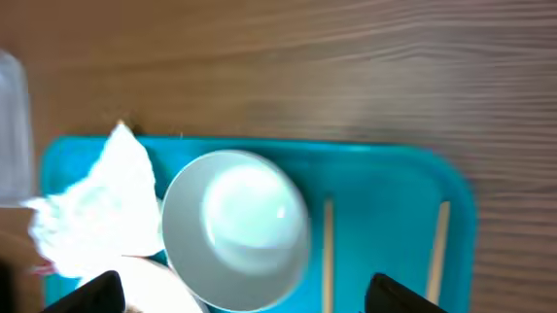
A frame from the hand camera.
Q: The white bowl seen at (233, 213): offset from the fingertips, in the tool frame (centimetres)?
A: Move the gripper 0.9cm left, 7.5cm down and 16.6cm forward.
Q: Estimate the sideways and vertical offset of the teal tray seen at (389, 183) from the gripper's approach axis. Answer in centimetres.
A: To center the teal tray seen at (389, 183) on the tool axis, the gripper moves 10.5cm right and 3.0cm down.
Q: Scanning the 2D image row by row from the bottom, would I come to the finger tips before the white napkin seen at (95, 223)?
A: Yes.
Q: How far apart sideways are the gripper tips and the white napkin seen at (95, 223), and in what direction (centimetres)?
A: About 15.3cm left, I think.
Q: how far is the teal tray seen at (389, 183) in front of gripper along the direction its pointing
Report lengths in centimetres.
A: Something like 13.4cm.
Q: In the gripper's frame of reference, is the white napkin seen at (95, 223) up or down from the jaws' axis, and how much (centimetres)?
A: Move the gripper 10.9cm down.
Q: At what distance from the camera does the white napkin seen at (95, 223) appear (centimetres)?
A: 32.2cm.
